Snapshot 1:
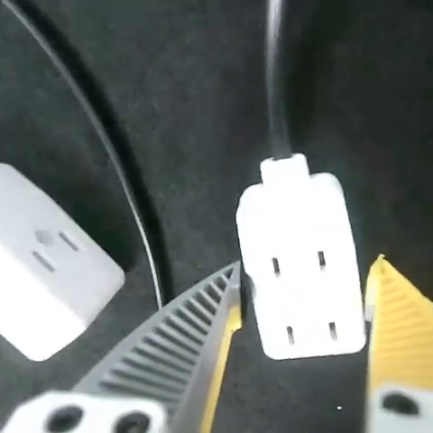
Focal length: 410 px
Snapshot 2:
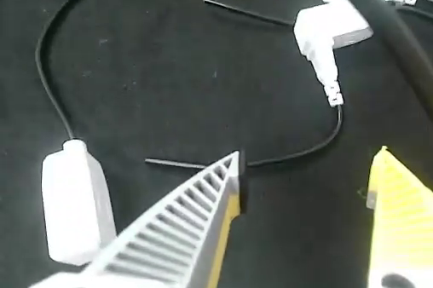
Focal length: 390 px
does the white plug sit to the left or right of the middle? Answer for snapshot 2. Left
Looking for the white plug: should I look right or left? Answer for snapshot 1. Right
